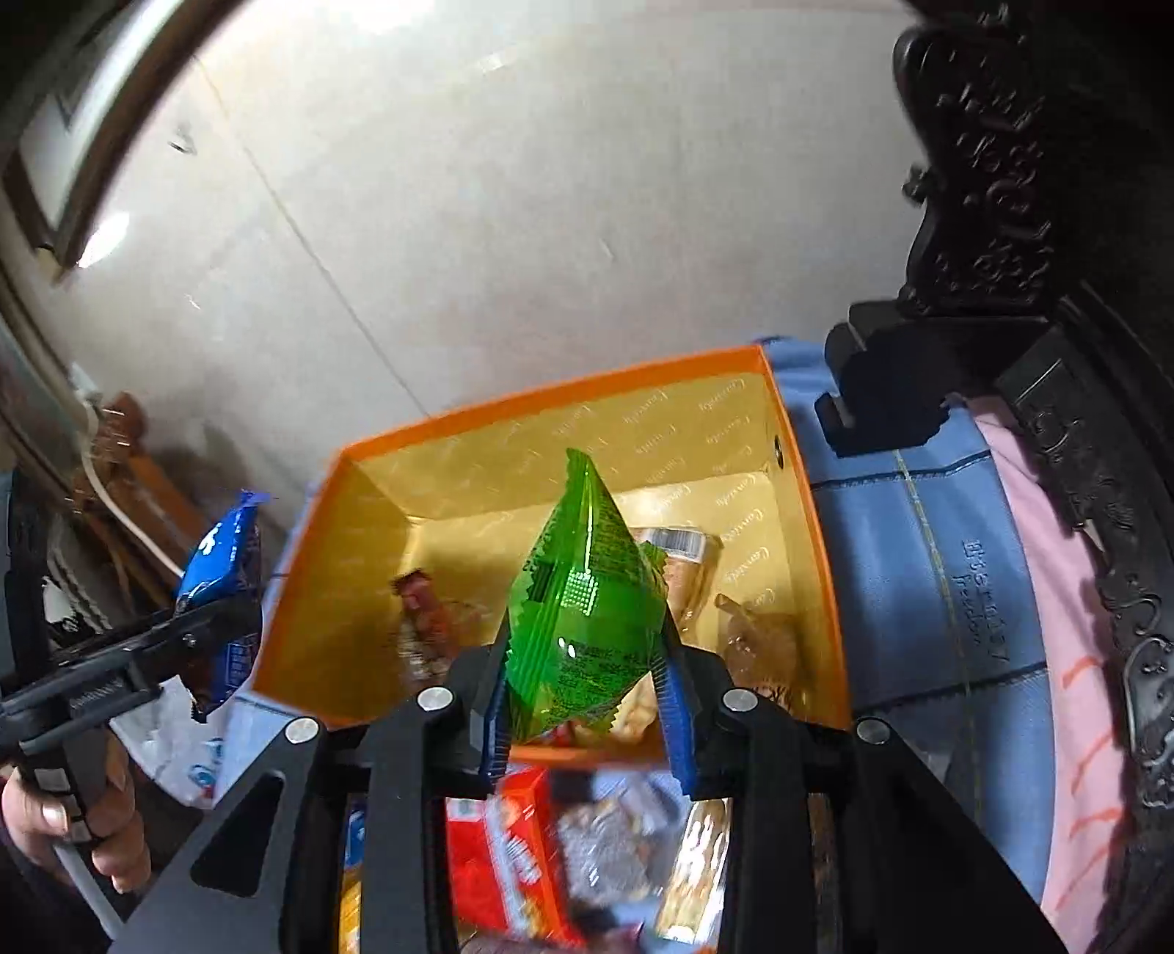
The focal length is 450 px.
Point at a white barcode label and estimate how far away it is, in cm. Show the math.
Position in the image: (679, 541)
Endpoints: (641, 532), (704, 548)
Span in the image = √((704 - 641)² + (548 - 532)²) = 65 px
Physical span ≈ 4.1 cm
Distance from the camera = focal length · physical span / span in the image = 450 · 4.1 / 65 = 28.4 cm
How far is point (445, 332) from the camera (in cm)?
36.4
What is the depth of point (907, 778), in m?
0.048
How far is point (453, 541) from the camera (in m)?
0.390
